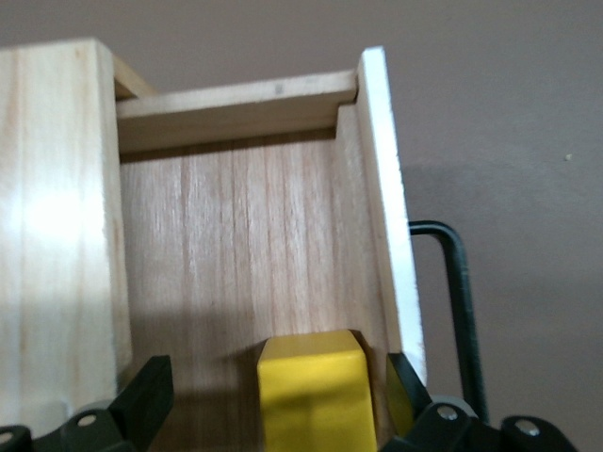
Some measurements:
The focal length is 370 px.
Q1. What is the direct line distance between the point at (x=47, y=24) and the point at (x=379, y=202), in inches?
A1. 16.4 in

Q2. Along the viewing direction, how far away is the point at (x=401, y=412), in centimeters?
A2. 12.5 cm

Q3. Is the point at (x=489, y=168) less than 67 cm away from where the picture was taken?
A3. yep

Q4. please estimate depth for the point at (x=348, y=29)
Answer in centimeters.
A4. 34.7 cm

